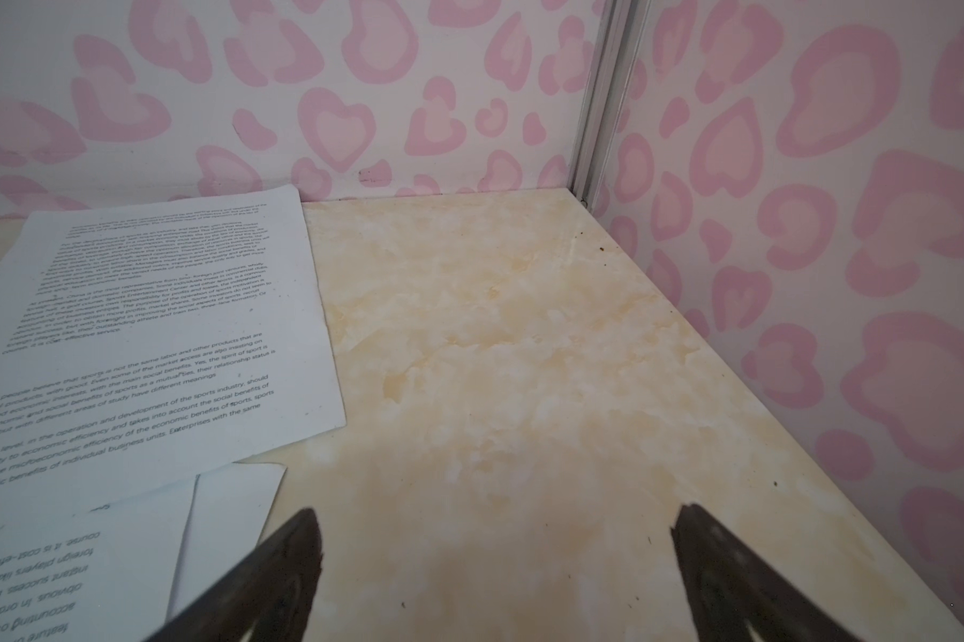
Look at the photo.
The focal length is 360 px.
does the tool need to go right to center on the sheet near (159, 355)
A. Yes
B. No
B.

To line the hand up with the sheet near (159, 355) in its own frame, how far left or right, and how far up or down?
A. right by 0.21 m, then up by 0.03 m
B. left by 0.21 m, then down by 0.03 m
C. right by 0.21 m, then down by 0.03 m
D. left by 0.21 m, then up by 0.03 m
B.

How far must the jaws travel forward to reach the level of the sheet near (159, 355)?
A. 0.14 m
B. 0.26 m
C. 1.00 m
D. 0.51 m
A.

